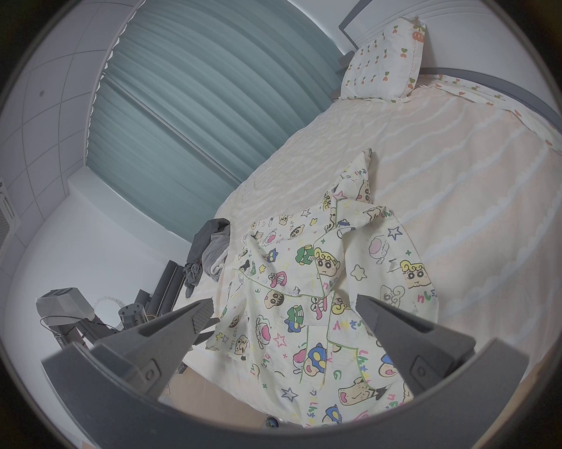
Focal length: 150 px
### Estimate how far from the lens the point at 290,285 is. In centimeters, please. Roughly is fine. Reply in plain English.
The point at 290,285 is at a depth of 30 cm.

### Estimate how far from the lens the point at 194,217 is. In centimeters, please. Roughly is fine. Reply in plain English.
The point at 194,217 is at a depth of 217 cm.

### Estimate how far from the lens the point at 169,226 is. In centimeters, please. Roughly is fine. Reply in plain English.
The point at 169,226 is at a depth of 225 cm.

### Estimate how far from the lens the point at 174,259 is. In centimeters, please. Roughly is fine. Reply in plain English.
The point at 174,259 is at a depth of 218 cm.

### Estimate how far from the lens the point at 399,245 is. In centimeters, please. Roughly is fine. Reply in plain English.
The point at 399,245 is at a depth of 18 cm.

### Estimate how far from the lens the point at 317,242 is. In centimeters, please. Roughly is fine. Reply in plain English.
The point at 317,242 is at a depth of 23 cm.

